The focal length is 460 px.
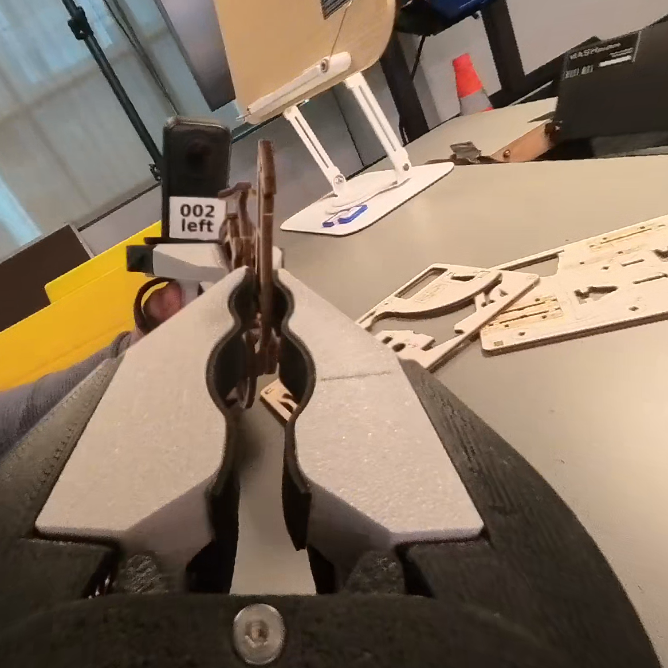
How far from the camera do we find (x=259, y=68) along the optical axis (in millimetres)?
592

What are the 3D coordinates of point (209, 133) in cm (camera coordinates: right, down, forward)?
(-8.3, -13.0, 28.4)

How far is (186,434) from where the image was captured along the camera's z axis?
7.7 centimetres

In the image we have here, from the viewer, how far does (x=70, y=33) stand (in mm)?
2247

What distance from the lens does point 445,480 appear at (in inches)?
2.98

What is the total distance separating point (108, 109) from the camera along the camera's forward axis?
2428mm

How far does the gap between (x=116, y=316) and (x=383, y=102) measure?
106.98 inches

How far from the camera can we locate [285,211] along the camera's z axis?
114.34 inches

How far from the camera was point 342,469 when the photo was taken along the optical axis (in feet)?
0.25

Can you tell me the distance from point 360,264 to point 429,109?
8.019ft

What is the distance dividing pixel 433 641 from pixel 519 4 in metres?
3.90

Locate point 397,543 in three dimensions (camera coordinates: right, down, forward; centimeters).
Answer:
(0.8, 2.9, 6.6)

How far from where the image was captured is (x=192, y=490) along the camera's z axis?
0.224ft

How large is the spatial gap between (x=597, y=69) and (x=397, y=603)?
0.60 meters

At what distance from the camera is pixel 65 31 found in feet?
7.33

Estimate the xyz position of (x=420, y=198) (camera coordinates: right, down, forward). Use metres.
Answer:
(0.088, -0.149, 0.518)
